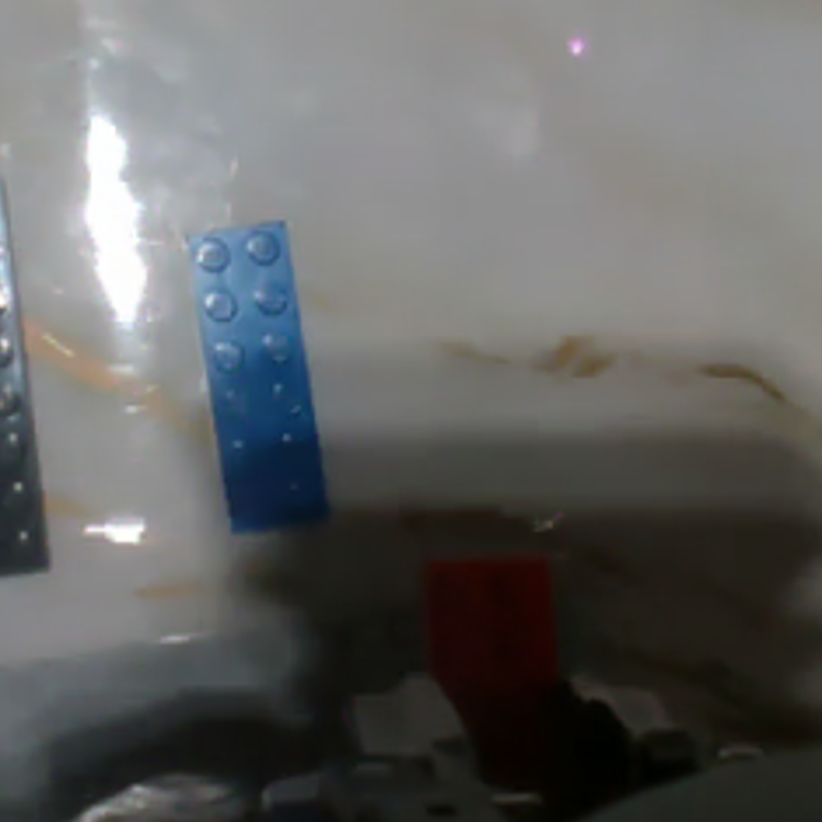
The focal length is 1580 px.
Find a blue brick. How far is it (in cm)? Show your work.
Position in the image: (246, 271)
Opposite edges: (235, 228), (279, 525)
Size in pixels = √((279 - 235)² + (525 - 228)²) = 300 px
Actual size ≈ 4.8 cm
Depth = focal length · actual size / size in pixels = 1580 · 4.8 / 300 = 25.3 cm
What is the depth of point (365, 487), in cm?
25.8
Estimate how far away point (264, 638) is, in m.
0.257
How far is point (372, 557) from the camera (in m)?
0.258
